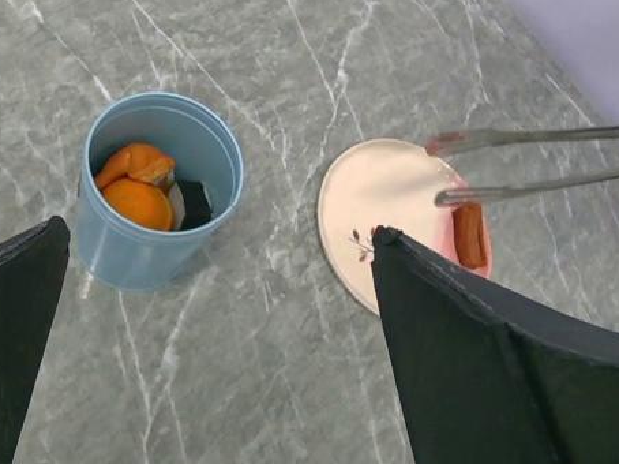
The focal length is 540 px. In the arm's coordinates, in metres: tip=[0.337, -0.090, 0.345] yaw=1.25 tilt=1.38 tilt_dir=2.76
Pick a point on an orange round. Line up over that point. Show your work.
Orange round: pixel (137, 199)
Where the gripper would land: (113, 376)
Error right in the image ≈ -0.006 m (as if seen from straight overhead; perspective puts the point's pixel right of the landing spot)
Error up in the image ≈ 0.108 m
Image right, in the arm's axes = (cos(yaw), sin(yaw)) = (cos(1.25), sin(1.25)) = (0.315, 0.949)
Image up, in the arm's axes = (-sin(yaw), cos(yaw)) = (-0.949, 0.315)
Move = error right × image right + error up × image up = -0.006 × (0.315, 0.949) + 0.108 × (-0.949, 0.315) = (-0.104, 0.028) m
New position = tip + move = (0.337, -0.090) + (-0.104, 0.028) = (0.233, -0.062) m
Length of the move = √((-0.104)² + 0.028²) = 0.108 m
Lined up before the move (within 0.02 m)? 0.108 ≥ 0.02, so no
